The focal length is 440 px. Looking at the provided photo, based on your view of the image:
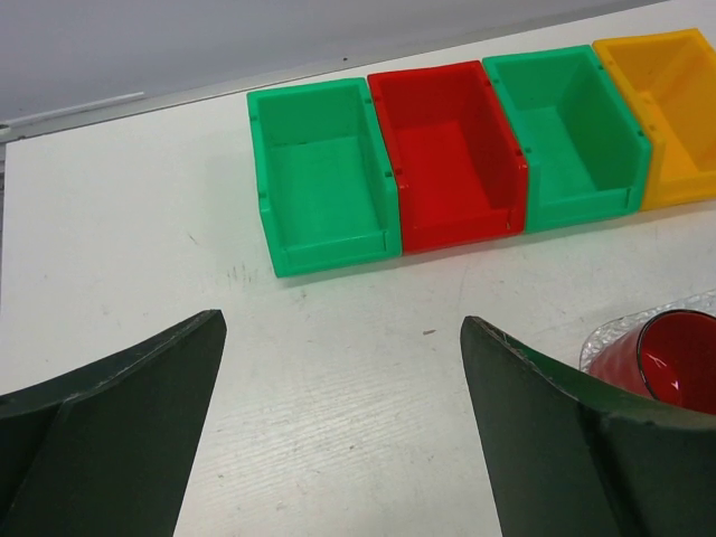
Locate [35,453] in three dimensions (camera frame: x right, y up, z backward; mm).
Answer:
(-47, -26, -64)

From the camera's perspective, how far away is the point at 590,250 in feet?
1.462

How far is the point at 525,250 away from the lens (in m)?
0.446

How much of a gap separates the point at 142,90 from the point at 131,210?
0.590 ft

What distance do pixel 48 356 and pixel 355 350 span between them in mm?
286

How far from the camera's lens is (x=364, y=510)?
13.80 inches

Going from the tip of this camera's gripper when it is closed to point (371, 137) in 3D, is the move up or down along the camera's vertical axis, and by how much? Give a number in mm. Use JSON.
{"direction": "up", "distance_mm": 144}

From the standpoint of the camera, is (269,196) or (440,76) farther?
(440,76)

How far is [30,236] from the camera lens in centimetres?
45.8

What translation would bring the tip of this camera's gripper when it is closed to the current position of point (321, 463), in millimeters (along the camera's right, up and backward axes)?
(-23, -142, -216)

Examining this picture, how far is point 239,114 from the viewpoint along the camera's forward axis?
0.526 meters

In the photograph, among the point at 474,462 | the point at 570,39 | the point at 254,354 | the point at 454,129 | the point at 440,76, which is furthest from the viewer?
the point at 570,39

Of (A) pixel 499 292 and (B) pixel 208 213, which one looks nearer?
(A) pixel 499 292

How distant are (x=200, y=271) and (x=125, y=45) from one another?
0.281 meters

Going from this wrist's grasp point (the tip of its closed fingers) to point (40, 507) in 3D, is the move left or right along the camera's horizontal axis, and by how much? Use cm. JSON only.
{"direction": "left", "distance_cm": 4.4}

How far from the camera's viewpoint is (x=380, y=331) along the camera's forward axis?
1.353ft

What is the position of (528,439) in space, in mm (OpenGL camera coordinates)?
(36, -35, -91)

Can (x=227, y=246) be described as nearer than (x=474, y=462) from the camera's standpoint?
No

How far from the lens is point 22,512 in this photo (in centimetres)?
6.5

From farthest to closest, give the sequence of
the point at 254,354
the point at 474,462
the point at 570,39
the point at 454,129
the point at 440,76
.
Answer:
the point at 570,39 → the point at 454,129 → the point at 440,76 → the point at 254,354 → the point at 474,462

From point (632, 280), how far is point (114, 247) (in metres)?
0.525

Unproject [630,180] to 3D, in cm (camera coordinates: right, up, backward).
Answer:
(26.6, 8.9, -42.1)

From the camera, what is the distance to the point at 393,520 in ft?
1.139

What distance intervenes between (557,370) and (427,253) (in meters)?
0.355

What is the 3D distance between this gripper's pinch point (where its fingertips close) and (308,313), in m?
0.274

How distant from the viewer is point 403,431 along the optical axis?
37.5 cm

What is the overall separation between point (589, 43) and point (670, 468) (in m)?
0.671
